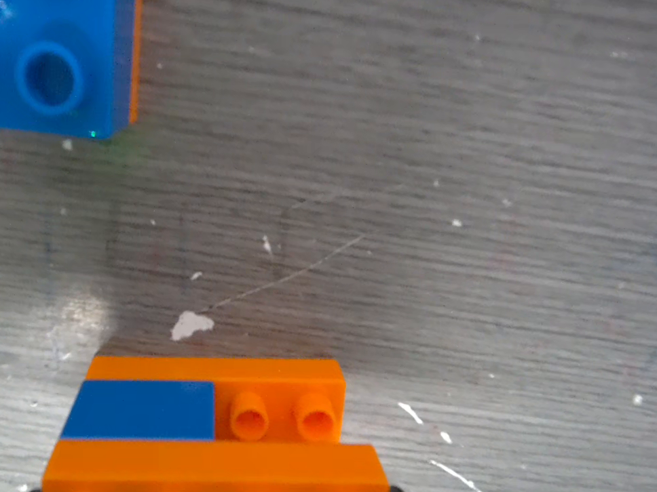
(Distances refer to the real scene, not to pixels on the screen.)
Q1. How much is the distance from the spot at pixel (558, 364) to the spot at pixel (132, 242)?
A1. Best guess: 11.2cm.

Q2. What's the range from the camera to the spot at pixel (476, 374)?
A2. Roughly 12.9cm.

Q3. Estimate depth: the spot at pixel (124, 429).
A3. 8.1cm from the camera.

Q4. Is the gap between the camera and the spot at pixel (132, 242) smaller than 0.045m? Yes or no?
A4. no

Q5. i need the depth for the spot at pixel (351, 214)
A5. 10.8cm from the camera.

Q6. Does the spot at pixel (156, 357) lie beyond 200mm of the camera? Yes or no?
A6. no

